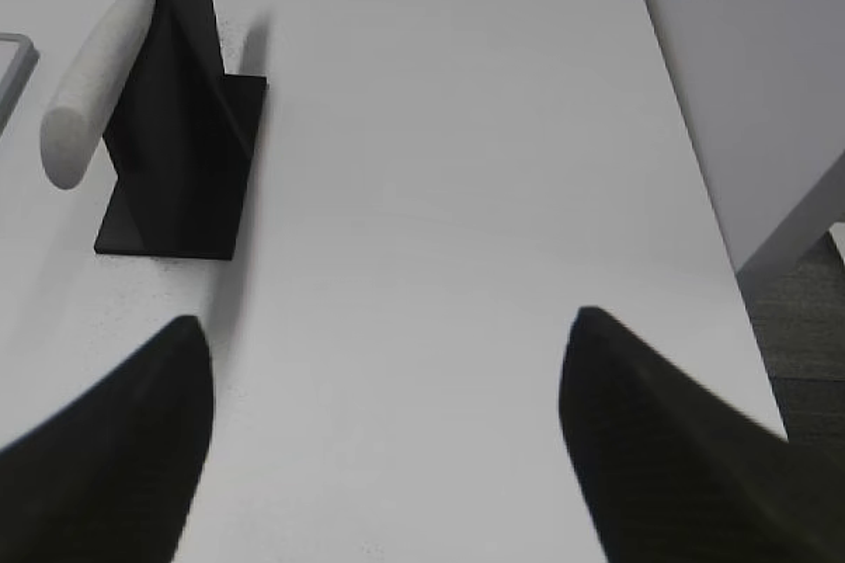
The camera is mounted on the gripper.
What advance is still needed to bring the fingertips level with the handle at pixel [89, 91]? That'd be 17.5 centimetres.
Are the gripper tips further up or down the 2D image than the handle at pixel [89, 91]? In the 2D image, the gripper tips appear further down.
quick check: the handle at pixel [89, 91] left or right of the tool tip Looks like left.
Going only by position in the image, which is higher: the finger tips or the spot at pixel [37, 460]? In the image, the finger tips appear higher than the spot at pixel [37, 460].
